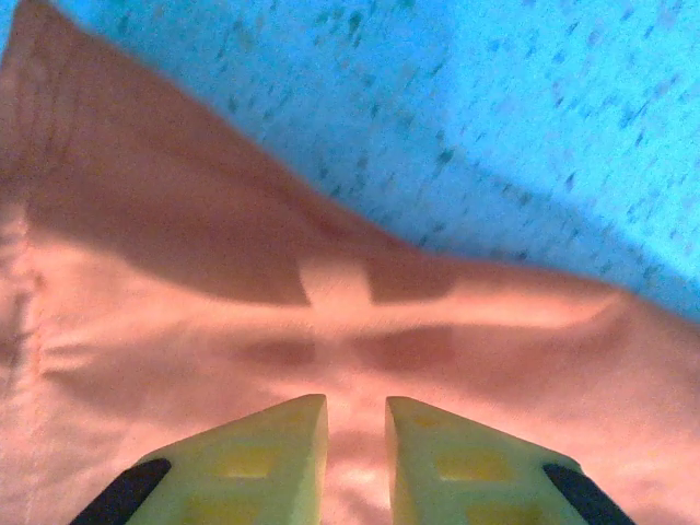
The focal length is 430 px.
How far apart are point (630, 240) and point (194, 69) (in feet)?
0.382

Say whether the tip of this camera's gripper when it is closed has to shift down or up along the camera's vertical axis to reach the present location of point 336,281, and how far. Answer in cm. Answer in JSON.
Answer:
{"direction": "up", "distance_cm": 2.9}

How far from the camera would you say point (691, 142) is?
4.25 inches

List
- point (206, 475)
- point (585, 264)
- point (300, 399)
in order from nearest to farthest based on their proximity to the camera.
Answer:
point (206, 475)
point (300, 399)
point (585, 264)

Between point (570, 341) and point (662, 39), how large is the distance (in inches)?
3.08

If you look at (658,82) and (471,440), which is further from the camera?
(658,82)

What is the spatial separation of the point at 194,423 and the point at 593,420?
0.111 metres

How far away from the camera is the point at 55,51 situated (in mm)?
89

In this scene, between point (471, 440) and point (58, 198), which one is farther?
point (58, 198)

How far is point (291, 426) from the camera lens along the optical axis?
0.076 metres

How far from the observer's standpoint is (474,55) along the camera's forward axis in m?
0.099

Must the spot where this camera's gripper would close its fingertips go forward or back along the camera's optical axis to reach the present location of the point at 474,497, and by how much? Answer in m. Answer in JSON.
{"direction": "back", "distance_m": 0.035}

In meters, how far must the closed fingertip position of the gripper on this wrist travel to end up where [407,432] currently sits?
0.022

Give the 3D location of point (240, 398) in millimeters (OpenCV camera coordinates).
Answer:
(-28, 35, 110)

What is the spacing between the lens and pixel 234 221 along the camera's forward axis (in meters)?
0.099

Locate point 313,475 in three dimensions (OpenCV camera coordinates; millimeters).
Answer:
(-6, 36, 72)

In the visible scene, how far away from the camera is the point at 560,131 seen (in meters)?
0.104

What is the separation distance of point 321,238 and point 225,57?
4.6cm

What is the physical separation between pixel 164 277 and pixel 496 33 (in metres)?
0.096

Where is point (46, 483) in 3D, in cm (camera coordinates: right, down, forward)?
(-7.9, 5.8, 11.0)

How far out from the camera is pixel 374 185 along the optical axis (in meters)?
0.102

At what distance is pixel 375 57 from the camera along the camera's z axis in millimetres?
97

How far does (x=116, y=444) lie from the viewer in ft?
0.359

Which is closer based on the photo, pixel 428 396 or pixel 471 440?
pixel 471 440

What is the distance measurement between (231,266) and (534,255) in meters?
0.077

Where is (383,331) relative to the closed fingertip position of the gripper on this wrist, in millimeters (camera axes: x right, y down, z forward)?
(7, -16, 17)

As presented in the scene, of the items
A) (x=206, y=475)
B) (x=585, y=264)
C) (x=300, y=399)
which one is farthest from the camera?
(x=585, y=264)
